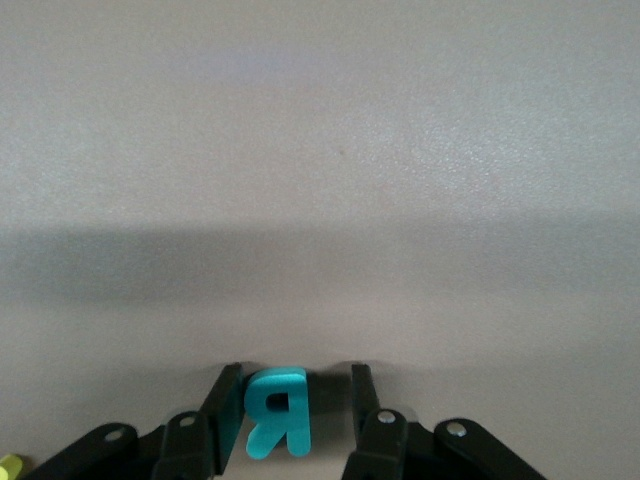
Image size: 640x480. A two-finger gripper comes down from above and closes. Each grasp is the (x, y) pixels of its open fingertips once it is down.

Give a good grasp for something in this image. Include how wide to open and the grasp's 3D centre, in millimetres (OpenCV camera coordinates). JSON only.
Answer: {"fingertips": [[220, 415], [337, 405]], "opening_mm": 47, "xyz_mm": [-17, 68, 155]}

